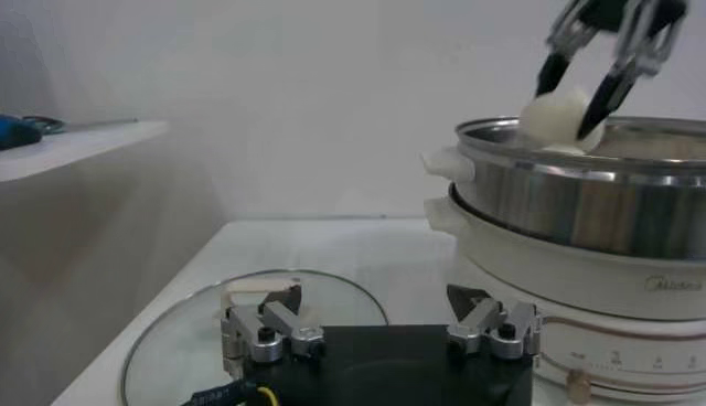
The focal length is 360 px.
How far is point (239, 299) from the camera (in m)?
0.39
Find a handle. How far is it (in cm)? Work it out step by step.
Pixel: (447, 163)
Endpoints: (423, 164), (473, 164)
Size in the image = 473 - 423 = 50 px
True size ≈ 4.9 cm
Distance from the camera = focal length × true size / size in the image = 360 × 4.9 / 50 = 35.3 cm
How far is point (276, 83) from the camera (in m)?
0.67
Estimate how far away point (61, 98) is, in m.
0.69
